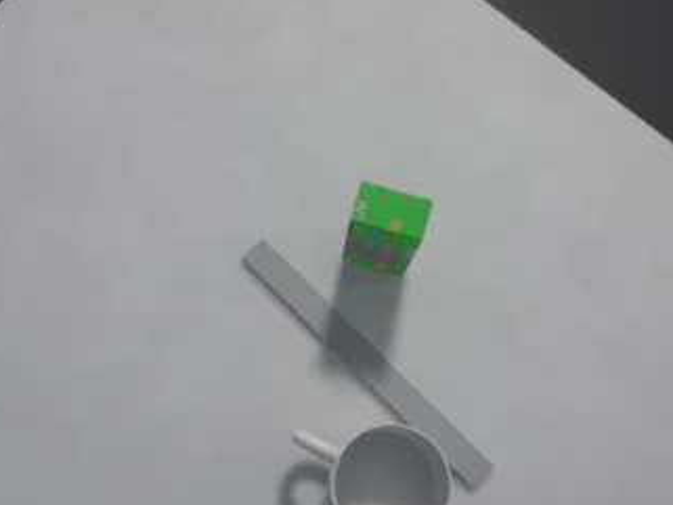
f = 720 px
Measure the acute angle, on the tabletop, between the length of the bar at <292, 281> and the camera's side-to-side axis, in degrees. 45°
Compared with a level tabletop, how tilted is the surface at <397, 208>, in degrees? 0°
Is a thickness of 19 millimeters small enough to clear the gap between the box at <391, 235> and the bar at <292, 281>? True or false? True
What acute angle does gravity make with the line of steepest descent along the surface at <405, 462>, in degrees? 90°
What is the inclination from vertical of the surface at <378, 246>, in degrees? 0°
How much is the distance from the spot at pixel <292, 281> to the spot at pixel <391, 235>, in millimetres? 104 millimeters
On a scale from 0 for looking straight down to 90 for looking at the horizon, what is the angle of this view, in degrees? 17°
